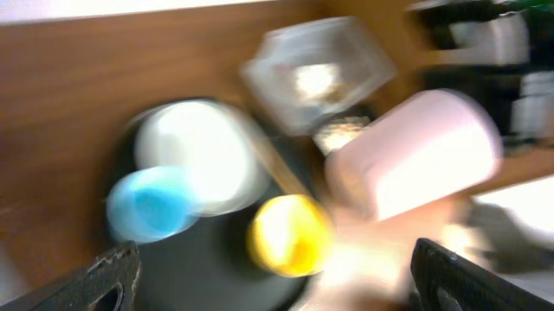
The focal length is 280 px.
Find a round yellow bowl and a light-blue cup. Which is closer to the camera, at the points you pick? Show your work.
Round yellow bowl: pixel (291, 227), depth ≈ 47.1 cm
Light-blue cup: pixel (151, 212), depth ≈ 29.2 cm
Comparison: 29.2 < 47.1
Closer to the camera: light-blue cup
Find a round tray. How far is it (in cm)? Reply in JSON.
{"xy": [201, 276], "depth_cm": 37.1}
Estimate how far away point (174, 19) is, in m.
0.54
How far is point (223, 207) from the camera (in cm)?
42.5
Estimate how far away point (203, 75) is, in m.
0.52
